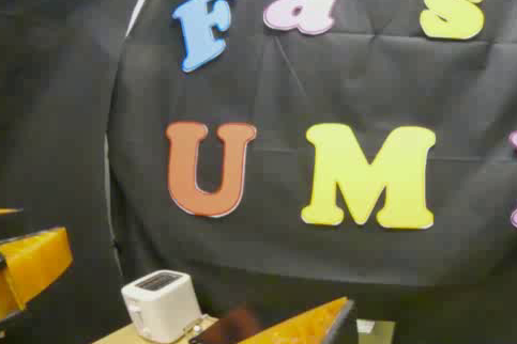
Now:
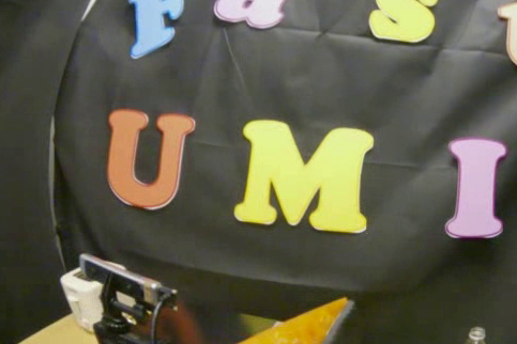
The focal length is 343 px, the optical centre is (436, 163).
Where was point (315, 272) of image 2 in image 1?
[383, 270]
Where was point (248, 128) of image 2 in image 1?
[311, 132]
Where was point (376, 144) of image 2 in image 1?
[438, 140]
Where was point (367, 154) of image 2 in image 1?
[430, 150]
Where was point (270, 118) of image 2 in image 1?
[331, 121]
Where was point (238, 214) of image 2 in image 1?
[305, 216]
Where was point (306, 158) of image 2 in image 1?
[370, 158]
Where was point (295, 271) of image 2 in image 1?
[364, 270]
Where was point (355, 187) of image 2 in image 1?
[421, 183]
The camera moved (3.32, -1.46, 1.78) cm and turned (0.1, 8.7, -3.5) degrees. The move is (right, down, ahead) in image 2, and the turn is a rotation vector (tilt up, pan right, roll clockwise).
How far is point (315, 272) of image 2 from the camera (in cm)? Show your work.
Match in image 1: (383, 270)
Lens distortion: too large to triangulate
Depth by eye ~ 82.6 cm
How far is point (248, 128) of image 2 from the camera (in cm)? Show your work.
Match in image 1: (311, 132)
Lens distortion: too large to triangulate
Depth by eye ~ 80.5 cm
